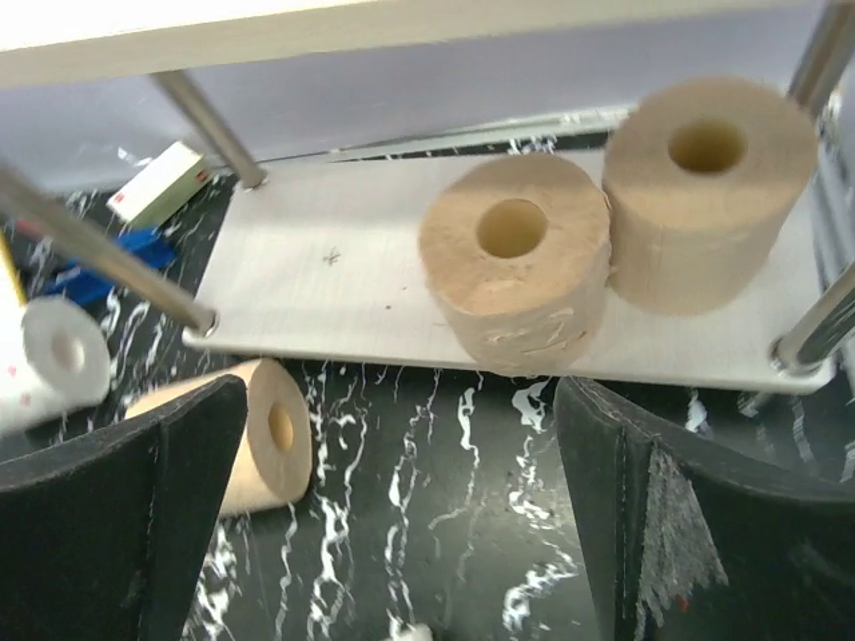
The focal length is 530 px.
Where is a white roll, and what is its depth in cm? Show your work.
Location: (55, 357)
Endpoints: (55, 297), (55, 417)
Size in pixels = 417 - 297 = 120 px
Physical size ≈ 11.9 cm
Distance from the camera = focal length × physical size / size in pixels = 530 × 11.9 / 120 = 52.6 cm
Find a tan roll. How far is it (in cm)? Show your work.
Location: (711, 163)
Endpoints: (607, 144), (776, 236)
Size in pixels = √((776 - 607)² + (236 - 144)²) = 192 px
Physical size ≈ 10.9 cm
Distance from the camera = focal length × physical size / size in pixels = 530 × 10.9 / 192 = 30.1 cm
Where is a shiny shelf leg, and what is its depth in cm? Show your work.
Location: (78, 239)
Endpoints: (92, 268), (111, 240)
Size in pixels = √((111 - 92)² + (268 - 240)²) = 34 px
Physical size ≈ 2.3 cm
Distance from the camera = focal length × physical size / size in pixels = 530 × 2.3 / 34 = 35.9 cm
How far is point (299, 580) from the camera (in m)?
0.420
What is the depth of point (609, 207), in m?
0.299
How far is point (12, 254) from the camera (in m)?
0.677
